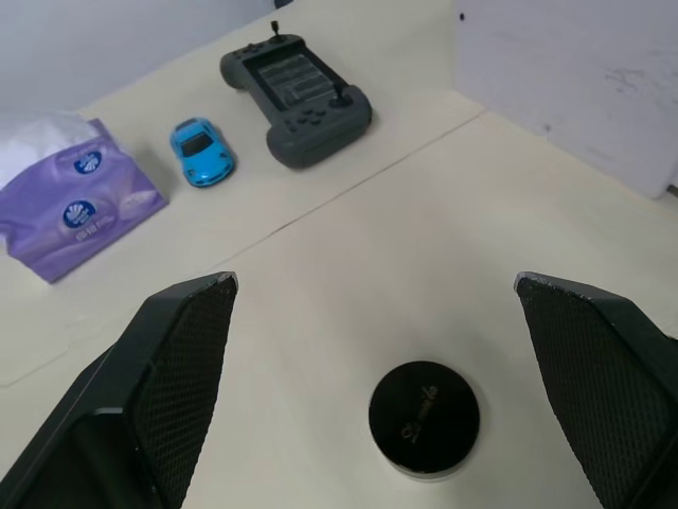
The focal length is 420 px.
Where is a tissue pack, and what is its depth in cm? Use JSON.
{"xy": [74, 207], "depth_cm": 33.5}
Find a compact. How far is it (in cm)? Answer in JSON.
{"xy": [424, 417], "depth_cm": 18.8}
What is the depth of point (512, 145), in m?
0.315
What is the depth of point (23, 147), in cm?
33.6
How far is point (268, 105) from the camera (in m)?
0.381
